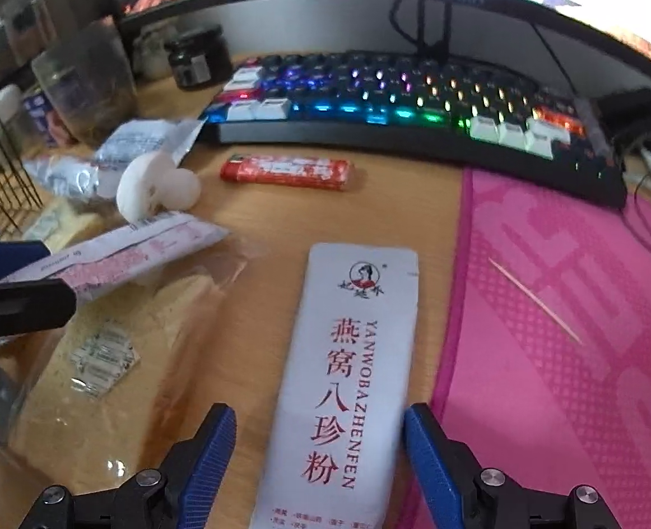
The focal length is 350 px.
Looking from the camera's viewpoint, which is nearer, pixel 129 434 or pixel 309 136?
pixel 129 434

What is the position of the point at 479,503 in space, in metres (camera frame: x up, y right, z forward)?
(-0.054, 0.037, 0.061)

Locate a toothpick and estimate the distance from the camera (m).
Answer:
(535,300), 0.140 m

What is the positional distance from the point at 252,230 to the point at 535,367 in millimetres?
153

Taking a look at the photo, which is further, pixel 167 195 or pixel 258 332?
pixel 167 195

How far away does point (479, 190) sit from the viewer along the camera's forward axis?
186 mm

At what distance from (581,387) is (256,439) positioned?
14.0cm

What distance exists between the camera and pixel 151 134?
0.212 m

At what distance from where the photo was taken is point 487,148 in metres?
0.185

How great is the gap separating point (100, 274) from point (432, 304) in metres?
0.141

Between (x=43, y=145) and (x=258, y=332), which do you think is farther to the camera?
(x=43, y=145)

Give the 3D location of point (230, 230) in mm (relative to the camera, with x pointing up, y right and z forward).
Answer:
(19, -51, 183)

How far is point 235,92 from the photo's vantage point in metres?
0.241

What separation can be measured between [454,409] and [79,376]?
15.6cm

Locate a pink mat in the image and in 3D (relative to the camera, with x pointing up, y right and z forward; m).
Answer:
(571, 360), at (-0.038, 0.110, 0.121)

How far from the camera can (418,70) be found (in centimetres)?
22.6

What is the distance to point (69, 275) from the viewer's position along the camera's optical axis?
111mm

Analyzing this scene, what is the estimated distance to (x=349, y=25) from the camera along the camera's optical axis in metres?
0.334

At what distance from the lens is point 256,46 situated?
38.3 cm
